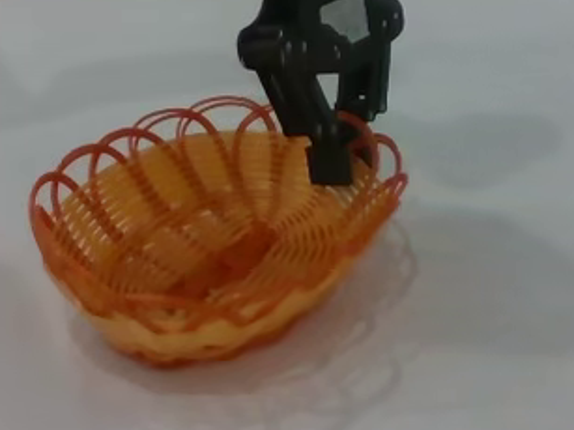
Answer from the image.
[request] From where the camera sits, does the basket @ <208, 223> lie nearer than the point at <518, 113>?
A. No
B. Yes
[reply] B
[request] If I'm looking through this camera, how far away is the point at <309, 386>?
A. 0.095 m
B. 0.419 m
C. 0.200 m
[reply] B
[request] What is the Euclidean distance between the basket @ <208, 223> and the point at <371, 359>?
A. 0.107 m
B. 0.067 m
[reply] A
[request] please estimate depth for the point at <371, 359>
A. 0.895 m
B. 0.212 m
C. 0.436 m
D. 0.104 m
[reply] C
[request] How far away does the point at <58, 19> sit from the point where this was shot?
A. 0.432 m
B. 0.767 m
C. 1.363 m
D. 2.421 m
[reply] B
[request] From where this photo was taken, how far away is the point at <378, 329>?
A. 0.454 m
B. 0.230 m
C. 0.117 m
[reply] A
